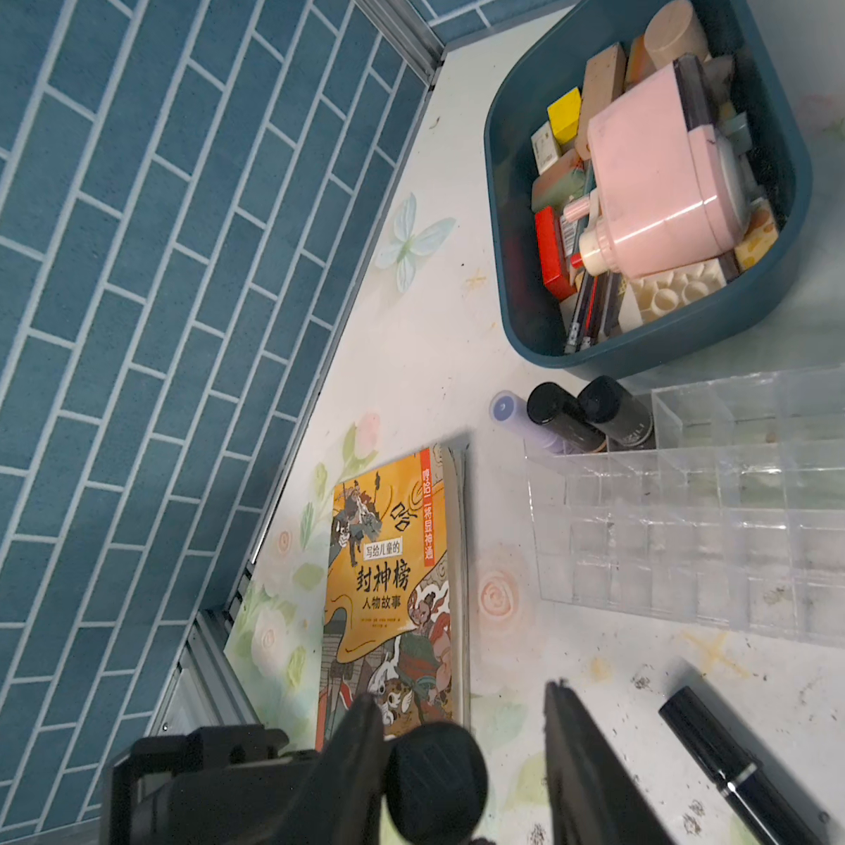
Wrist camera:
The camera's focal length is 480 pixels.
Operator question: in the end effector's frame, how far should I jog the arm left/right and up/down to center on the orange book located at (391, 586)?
To center the orange book located at (391, 586) on the tool axis, the gripper moves 2.0 inches left and 7.1 inches down.
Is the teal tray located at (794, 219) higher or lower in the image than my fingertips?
In the image, the teal tray located at (794, 219) appears higher than the fingertips.
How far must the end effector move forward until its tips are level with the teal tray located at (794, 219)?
About 6.4 inches.
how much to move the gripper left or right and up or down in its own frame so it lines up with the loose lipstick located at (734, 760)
Move the gripper 5.0 inches right and 5.1 inches down.
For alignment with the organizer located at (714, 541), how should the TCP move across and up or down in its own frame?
The alignment correction needed for the organizer located at (714, 541) in gripper coordinates is 5.4 inches right and 2.8 inches down.
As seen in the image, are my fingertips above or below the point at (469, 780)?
In the image, the fingertips are above the point at (469, 780).
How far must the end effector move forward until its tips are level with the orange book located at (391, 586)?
About 9.0 inches.
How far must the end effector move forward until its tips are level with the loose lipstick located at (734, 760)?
About 2.8 inches.
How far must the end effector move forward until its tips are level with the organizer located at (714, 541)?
About 5.6 inches.
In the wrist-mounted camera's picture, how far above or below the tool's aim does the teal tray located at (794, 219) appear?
Shift 3.0 inches up to line up.
